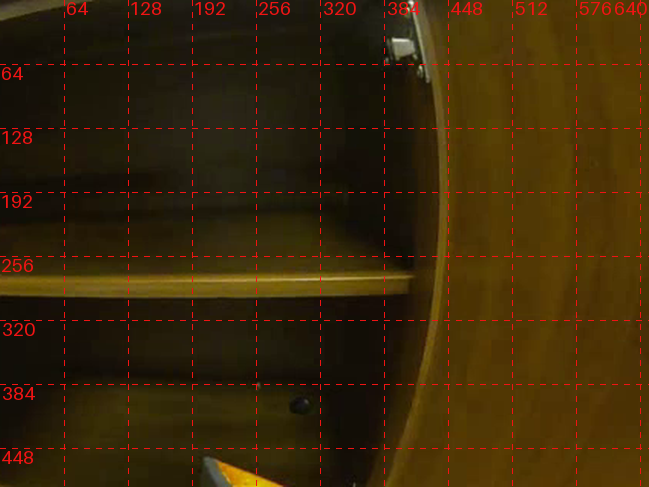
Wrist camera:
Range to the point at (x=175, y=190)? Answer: 58.4 cm
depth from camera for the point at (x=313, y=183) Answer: 61.4 cm
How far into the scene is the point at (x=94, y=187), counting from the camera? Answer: 56.0 cm
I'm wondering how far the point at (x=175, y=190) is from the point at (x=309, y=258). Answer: 29.4 cm
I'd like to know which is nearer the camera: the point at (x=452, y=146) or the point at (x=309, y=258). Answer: the point at (x=452, y=146)
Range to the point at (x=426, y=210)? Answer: 28.9 cm
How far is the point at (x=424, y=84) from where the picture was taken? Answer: 26.2 cm
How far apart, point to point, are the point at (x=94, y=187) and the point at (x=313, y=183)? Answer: 27.7 cm
